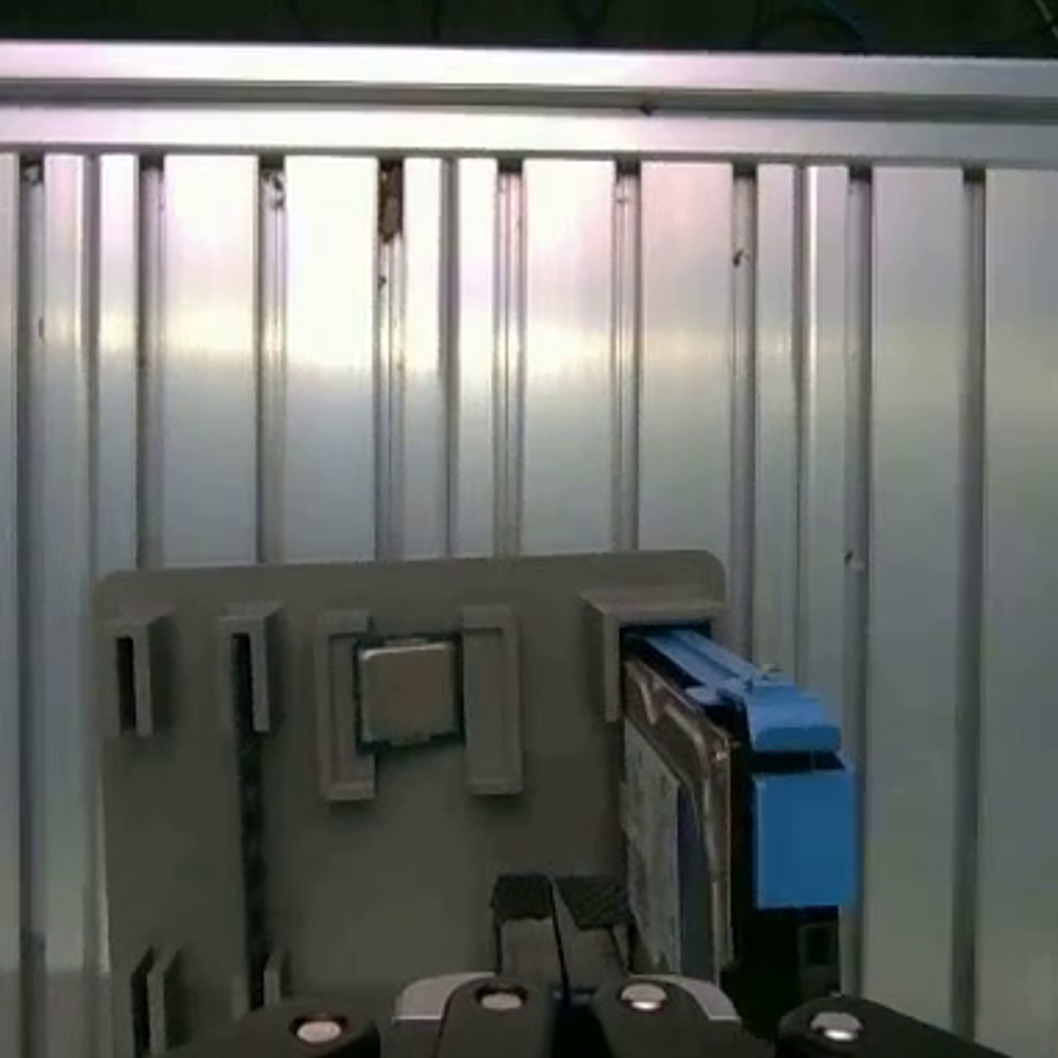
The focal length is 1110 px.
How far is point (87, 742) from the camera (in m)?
0.367
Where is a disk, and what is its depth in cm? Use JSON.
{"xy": [676, 790], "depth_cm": 26.0}
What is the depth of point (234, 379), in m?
0.367
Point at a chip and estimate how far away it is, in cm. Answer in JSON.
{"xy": [409, 695], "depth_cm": 35.3}
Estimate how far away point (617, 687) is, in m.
0.333
